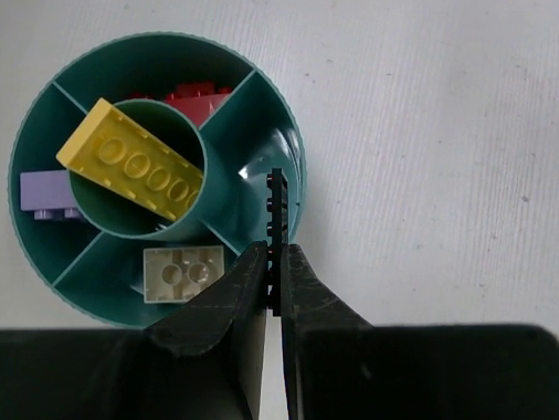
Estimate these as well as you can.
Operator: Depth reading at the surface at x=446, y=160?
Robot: 11.9 in
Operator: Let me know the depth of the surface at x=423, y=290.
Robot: 11.7 in
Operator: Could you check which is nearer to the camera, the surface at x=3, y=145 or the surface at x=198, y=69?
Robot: the surface at x=198, y=69
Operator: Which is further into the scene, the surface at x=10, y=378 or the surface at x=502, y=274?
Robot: the surface at x=502, y=274
